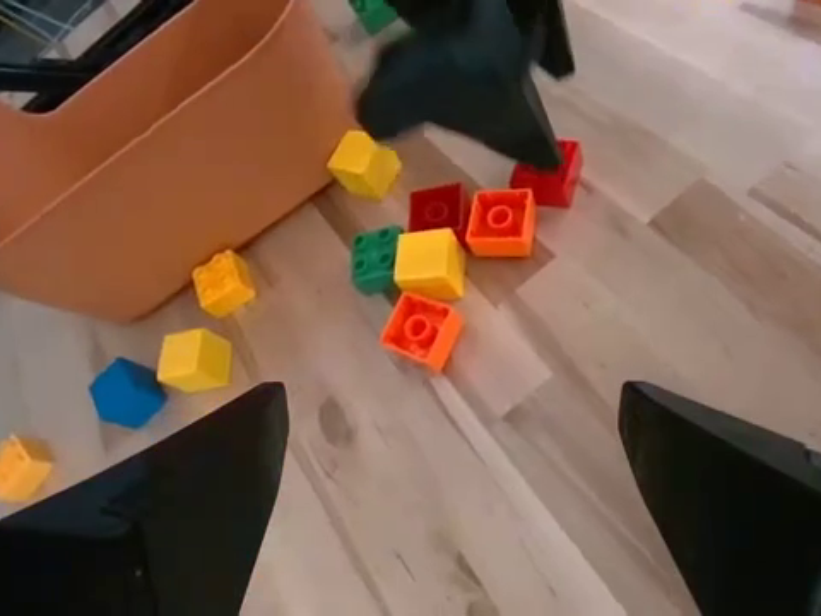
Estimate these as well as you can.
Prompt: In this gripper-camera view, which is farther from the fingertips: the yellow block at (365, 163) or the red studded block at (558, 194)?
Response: the yellow block

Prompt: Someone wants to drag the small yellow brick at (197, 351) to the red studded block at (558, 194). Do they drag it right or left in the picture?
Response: right

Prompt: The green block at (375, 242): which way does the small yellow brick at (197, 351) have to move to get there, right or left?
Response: right

